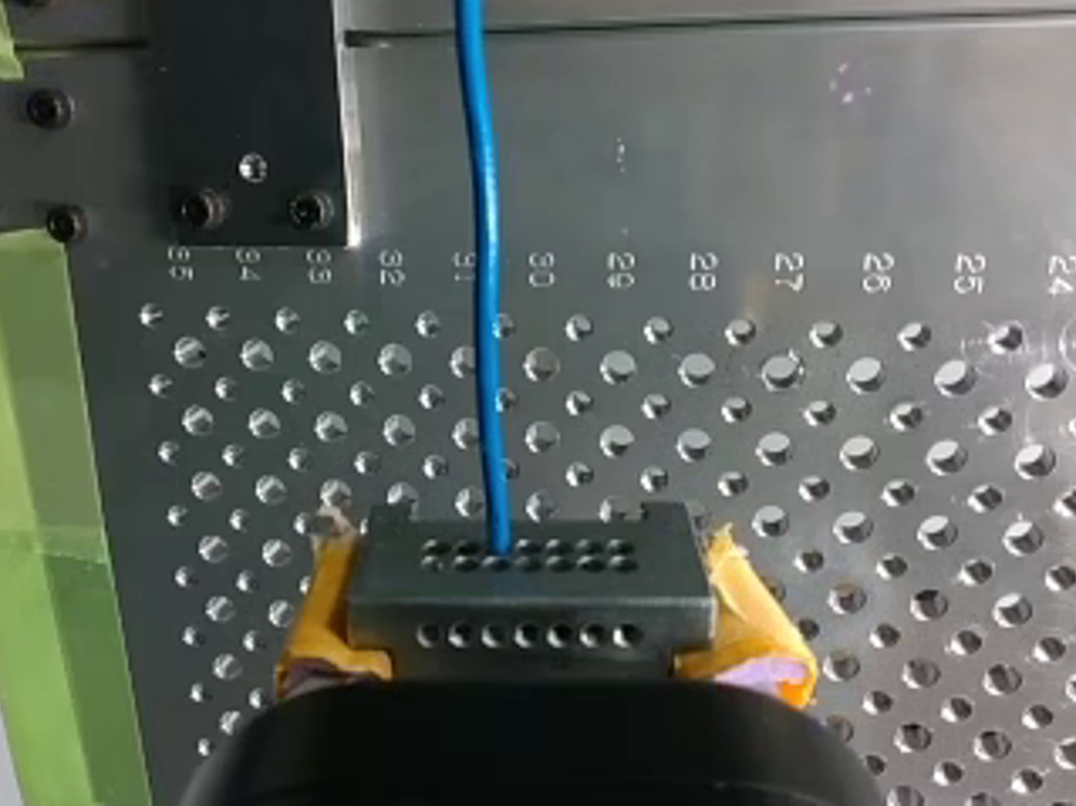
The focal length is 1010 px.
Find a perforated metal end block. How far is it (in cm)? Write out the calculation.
Position in the image: (581, 608)
Endpoints: (352, 590), (710, 590)
Apparent span = 710 − 352 = 358 px
Physical span ≈ 3.9 cm
Depth = focal length × physical span ÷ apparent span = 1010 × 3.9 ÷ 358 = 11.0 cm
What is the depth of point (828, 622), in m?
0.27
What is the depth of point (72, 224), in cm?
27.5
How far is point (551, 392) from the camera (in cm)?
26.5
